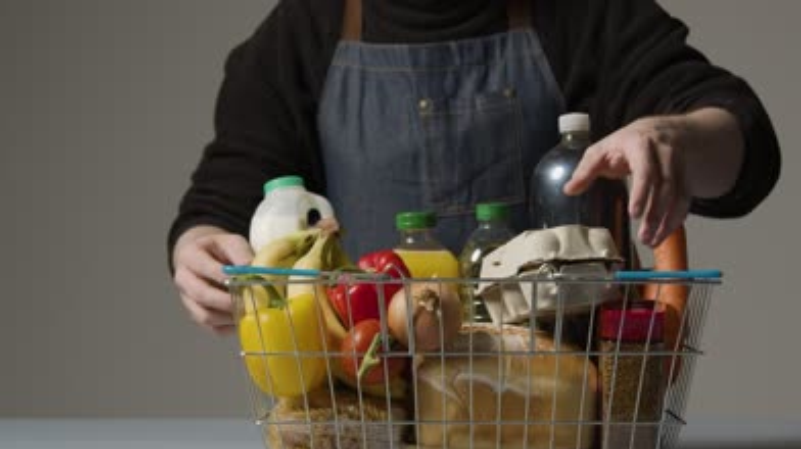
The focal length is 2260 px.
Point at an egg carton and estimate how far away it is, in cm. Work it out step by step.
Location: (550, 274)
Opposite edges: (479, 292), (620, 256)
Span in pixels = √((620 - 479)² + (292 - 256)²) = 146 px
Physical span ≈ 13.2 cm
Depth = focal length · physical span / span in pixels = 2260 · 13.2 / 146 = 204.3 cm
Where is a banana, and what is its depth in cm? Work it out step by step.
Location: (321, 262)
Opposite edges: (319, 233), (330, 350)
Span in pixels = √((330 - 319)² + (350 - 233)²) = 118 px
Physical span ≈ 11.0 cm
Depth = focal length · physical span / span in pixels = 2260 · 11.0 / 118 = 210.7 cm
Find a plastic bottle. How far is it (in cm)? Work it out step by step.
Location: (479, 252)
Opposite edges: (466, 319), (495, 203)
Span in pixels = √((495 - 466)² + (319 - 203)²) = 120 px
Physical span ≈ 11.7 cm
Depth = focal length · physical span / span in pixels = 2260 · 11.7 / 120 = 220.3 cm
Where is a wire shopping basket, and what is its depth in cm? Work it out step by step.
Location: (473, 374)
Opposite edges: (248, 374), (693, 370)
Span in pixels = √((693 - 248)² + (374 - 370)²) = 445 px
Physical span ≈ 40.7 cm
Depth = focal length · physical span / span in pixels = 2260 · 40.7 / 445 = 206.7 cm
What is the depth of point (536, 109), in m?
2.948
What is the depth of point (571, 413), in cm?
205.8
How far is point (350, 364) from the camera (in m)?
2.053
